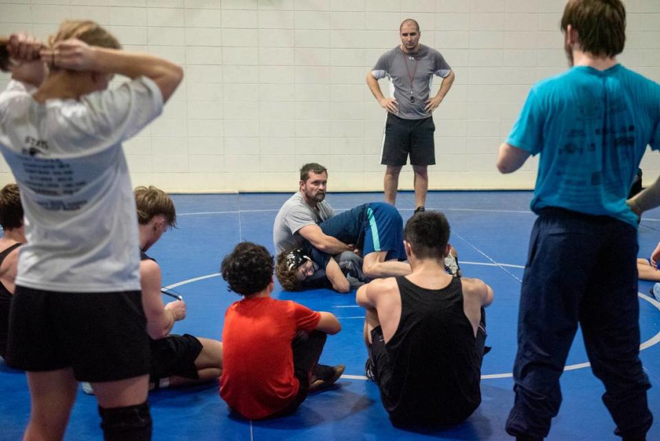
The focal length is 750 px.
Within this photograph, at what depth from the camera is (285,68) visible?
12180 mm

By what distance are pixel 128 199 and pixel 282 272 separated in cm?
421

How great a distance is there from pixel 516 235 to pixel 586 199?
5.97 m

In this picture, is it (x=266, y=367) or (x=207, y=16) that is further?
(x=207, y=16)

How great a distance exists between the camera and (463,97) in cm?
1246

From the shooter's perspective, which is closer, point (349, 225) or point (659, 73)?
point (349, 225)

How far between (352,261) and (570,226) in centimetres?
368

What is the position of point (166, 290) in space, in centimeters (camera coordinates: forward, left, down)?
(640, 139, 60)

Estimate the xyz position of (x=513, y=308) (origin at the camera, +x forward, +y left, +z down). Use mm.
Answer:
(5879, -1431, 687)

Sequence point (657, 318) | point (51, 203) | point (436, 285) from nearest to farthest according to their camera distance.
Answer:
point (51, 203) < point (436, 285) < point (657, 318)

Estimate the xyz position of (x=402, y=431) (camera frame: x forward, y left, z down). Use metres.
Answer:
(3.74, -0.36, 1.05)

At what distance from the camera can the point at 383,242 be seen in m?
6.11

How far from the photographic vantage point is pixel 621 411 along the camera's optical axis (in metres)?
3.08

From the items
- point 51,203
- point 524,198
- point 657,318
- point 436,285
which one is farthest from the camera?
point 524,198

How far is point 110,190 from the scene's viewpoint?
91.0 inches

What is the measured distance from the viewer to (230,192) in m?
12.4

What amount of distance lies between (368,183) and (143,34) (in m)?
4.33

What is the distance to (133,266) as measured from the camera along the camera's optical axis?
238 centimetres

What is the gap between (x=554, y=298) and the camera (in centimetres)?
294

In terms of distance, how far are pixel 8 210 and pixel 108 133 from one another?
2234mm

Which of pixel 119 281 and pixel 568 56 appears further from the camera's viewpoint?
pixel 568 56

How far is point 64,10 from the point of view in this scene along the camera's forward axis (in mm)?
11578

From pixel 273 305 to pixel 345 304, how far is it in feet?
7.56
